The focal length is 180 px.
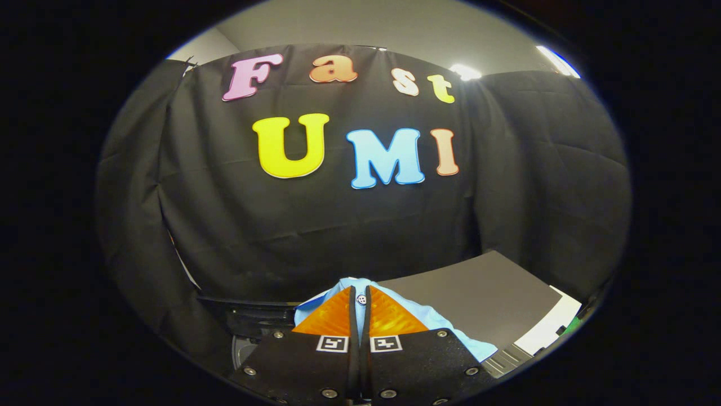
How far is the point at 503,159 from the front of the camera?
814 millimetres

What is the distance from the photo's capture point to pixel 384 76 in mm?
712

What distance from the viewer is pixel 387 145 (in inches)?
31.51

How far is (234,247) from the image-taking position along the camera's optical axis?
623mm

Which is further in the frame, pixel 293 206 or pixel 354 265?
pixel 354 265

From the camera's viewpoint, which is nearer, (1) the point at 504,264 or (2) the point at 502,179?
(1) the point at 504,264

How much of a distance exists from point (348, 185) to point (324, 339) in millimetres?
767

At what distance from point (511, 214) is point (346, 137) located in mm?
1002

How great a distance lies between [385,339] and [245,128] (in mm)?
831

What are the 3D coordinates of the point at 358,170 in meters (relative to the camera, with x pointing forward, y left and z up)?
(0.799, 0.030, 0.206)

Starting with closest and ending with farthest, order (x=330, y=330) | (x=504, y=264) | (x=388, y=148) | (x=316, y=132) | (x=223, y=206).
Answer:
(x=330, y=330)
(x=504, y=264)
(x=223, y=206)
(x=316, y=132)
(x=388, y=148)

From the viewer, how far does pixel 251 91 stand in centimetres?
50.1

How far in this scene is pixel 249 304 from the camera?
281mm

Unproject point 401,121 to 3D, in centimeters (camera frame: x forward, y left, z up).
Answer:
(79.2, -17.5, 49.9)

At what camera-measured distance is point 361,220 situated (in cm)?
85.1

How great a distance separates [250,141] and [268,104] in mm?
199

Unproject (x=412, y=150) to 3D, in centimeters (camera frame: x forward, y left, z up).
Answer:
(83.7, -23.0, 33.4)

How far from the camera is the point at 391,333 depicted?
7.3 centimetres

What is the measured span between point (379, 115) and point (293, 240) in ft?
2.507

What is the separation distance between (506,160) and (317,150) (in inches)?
40.28

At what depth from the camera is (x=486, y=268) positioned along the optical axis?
15.11 inches

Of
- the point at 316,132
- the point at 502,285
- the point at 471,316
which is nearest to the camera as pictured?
the point at 471,316

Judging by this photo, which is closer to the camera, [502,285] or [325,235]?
[502,285]
